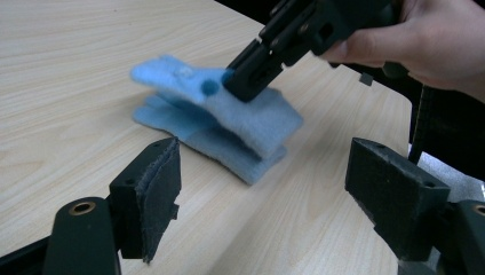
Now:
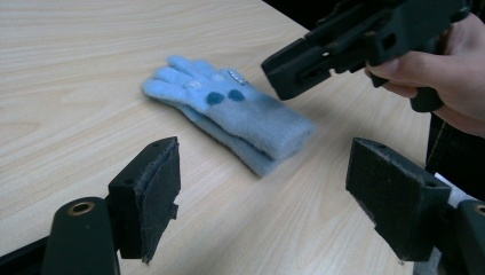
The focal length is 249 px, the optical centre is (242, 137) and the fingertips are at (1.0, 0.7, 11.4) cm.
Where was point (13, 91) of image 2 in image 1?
[15, 134]
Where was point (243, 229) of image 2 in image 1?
[237, 235]
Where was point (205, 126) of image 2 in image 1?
[195, 144]
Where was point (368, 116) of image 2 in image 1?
[351, 113]
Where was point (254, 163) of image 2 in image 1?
[243, 172]
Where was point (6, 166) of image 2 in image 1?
[17, 204]
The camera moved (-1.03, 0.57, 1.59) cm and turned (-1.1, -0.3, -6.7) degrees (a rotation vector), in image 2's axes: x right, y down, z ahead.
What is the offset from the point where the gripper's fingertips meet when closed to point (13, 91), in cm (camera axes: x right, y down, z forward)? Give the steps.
In image 1: (15, 134)
Lens distortion: small
With the camera's turn undone = (15, 134) rotated by (1.1, 0.3, 6.7) degrees = (19, 103)
Shift in y = 103 − 91 = 12 px
Pixels from centre = 103 − 137 = -34 px
Depth = (focal length × move down − pixels from centre × move ahead) / shift = (249 × 0.57 − (-34) × 1.59) / 12 = (141.93 − (-54.06)) / 12 = 195.99 / 12 = 16.3 cm
Right of the camera ≈ -15.2 cm
Down from the camera ≈ -3.1 cm
Offset = (right, down, depth) − fingertips = (-15.2, -3.1, 16.3) − (1.0, 0.7, 11.4) = (-16.2, -3.8, 4.9) cm
Between the fingers? no
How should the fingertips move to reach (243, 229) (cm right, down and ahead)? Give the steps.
In image 1: (237, 235)
Lens distortion: small
With the camera's turn undone = (237, 235) rotated by (1.1, 0.3, 6.7) degrees = (227, 228)
Shift in x = 227 − 243 = -16 px
Pixels from centre = 227 − 242 = -15 px
Depth = (focal length × move right − pixels from centre × move ahead) / shift = (249 × (-1.03) − (-15) × 1.59) / (-16) = (-256.47 − (-23.85)) / (-16) = -232.62 / (-16) = 14.5 cm
Right of the camera = (x − centre x) × depth / focal length = (243 − 242) × 14.5 / 249 = 0.1 cm
Down from the camera = (y − centre y) × depth / focal length = (229 − 137) × 14.5 / 249 = 5.4 cm
Offset = (right, down, depth) − fingertips = (0.1, 5.4, 14.5) − (1.0, 0.7, 11.4) = (-0.9, 4.7, 3.1) cm
Between the fingers? no
